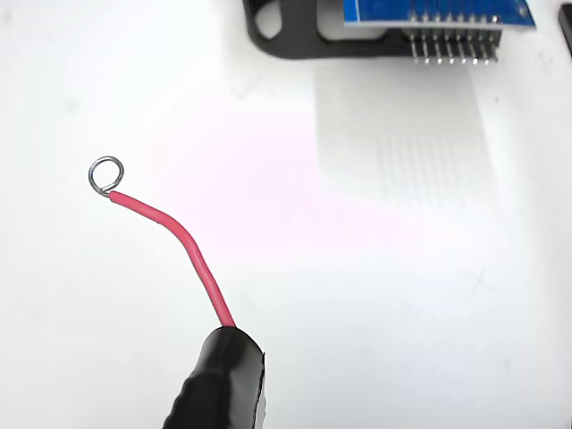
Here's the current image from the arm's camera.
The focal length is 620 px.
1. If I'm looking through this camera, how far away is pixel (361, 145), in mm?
314 mm.
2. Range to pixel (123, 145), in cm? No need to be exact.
33 cm.
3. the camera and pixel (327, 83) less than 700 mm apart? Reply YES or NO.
YES.
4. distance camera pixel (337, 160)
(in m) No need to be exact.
0.31 m.
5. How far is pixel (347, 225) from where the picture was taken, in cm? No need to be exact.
29 cm.
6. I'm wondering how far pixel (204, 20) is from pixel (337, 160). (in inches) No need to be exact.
5 in.
